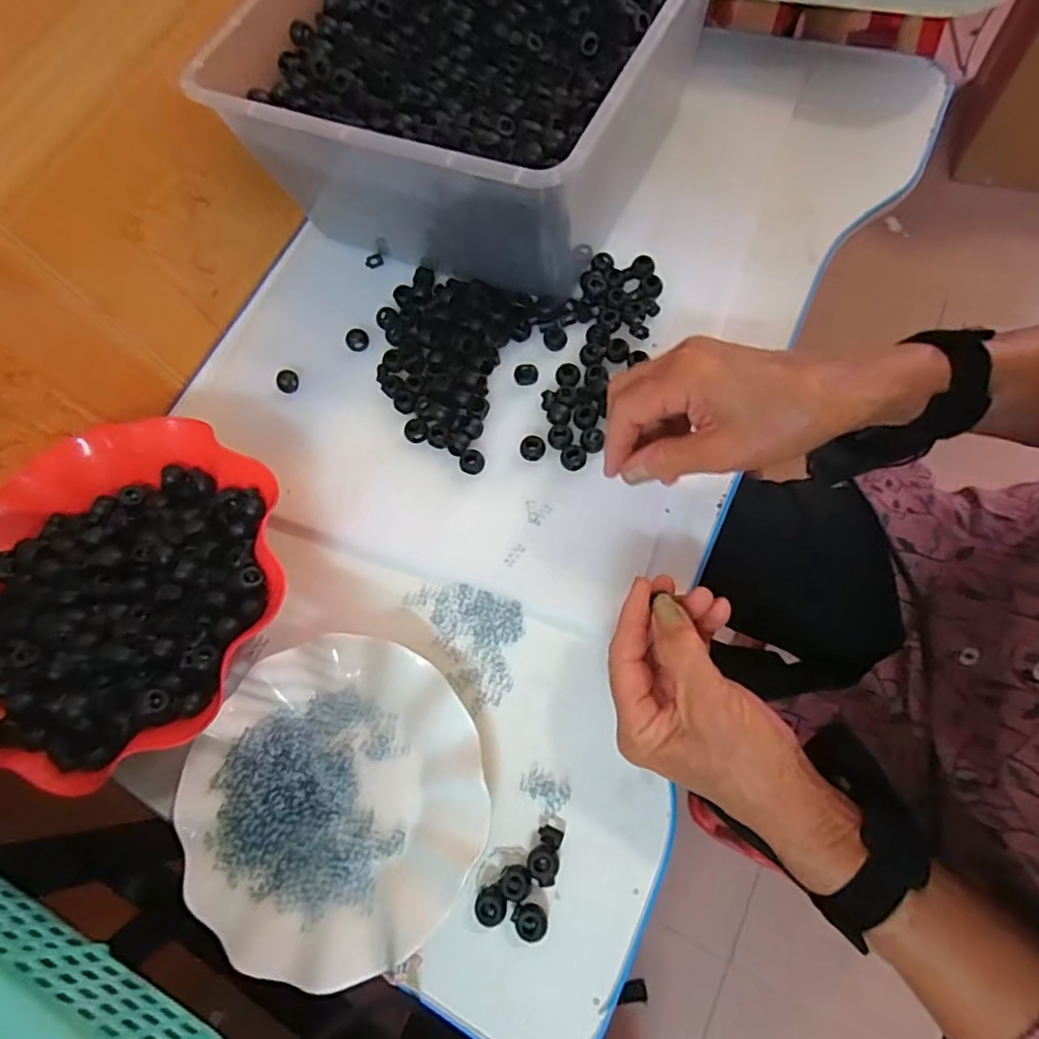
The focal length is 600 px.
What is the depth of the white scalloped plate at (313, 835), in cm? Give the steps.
Opposite edges: (330, 633), (330, 995)
Physical span ~ 21.6 cm
Span in the image = 995 - 633 = 362 px
Depth = focal length * physical span / span in the image = 600 * 21.6 / 362 = 35.8 cm
